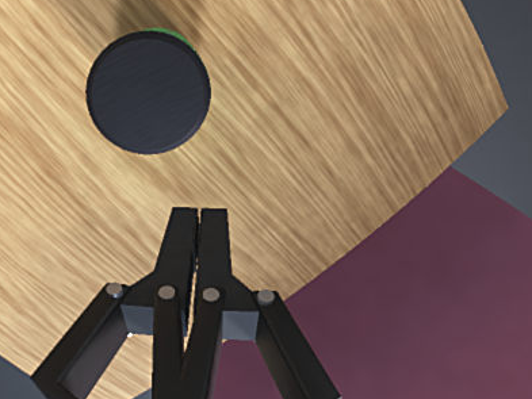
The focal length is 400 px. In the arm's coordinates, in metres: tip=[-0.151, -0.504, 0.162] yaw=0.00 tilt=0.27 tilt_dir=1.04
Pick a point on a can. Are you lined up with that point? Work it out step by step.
Can: at (148, 91)
Going straight down, the gripper lands at: (185, 109)
Offset right in the image ~ -0.022 m
Offset up in the image ~ 0.036 m
Image right, in the arm's axes = (cos(yaw), sin(yaw)) = (cos(0.00), sin(0.00)) = (1.000, 0.000)
Image up, in the arm's axes = (-sin(yaw), cos(yaw)) = (0.000, 1.000)
Move = offset right * image right + offset up * image up = -0.022 * (1.000, 0.000) + 0.036 * (0.000, 1.000) = (-0.022, 0.036) m
Target = tip + move = (-0.151, -0.504) + (-0.022, 0.036) = (-0.173, -0.468) m
Length of the move = sqrt((-0.022)**2 + 0.036**2) = 0.042 m
Lined up (within 0.02 m)? 0.042 >= 0.02, so no
